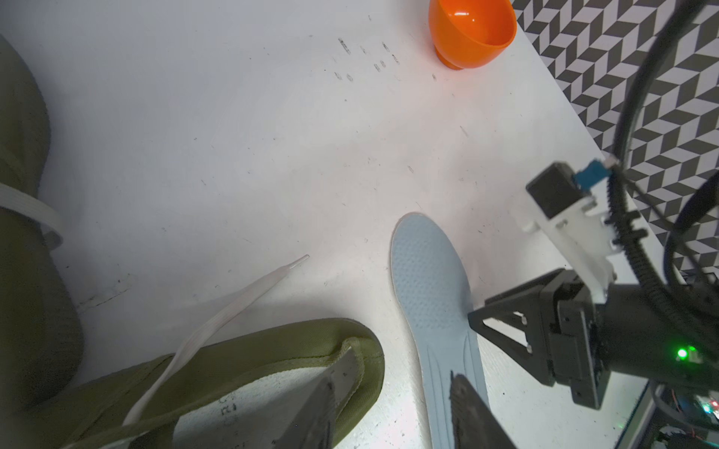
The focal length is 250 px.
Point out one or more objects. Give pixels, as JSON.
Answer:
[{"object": "white lace", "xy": [233, 307]}]

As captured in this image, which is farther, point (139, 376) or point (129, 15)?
point (129, 15)

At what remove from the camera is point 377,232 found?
25.8cm

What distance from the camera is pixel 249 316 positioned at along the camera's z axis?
0.679 ft

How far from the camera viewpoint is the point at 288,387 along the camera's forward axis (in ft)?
0.600

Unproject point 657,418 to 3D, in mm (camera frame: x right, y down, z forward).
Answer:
(346, 210, 302)

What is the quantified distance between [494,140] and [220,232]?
0.342m

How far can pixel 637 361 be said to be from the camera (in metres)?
0.152

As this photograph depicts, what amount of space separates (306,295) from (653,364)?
237 mm

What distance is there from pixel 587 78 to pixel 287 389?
0.581 metres

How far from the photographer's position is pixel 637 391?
31.7 cm

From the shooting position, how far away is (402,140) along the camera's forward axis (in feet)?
0.969

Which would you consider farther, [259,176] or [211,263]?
[259,176]

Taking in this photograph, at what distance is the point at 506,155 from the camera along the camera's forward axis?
1.116ft

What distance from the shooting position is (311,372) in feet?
0.628

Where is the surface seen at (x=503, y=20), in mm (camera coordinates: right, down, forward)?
(167, -254, 319)

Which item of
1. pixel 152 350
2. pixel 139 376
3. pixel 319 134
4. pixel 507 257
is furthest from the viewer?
pixel 507 257

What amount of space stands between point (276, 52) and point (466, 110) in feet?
0.794
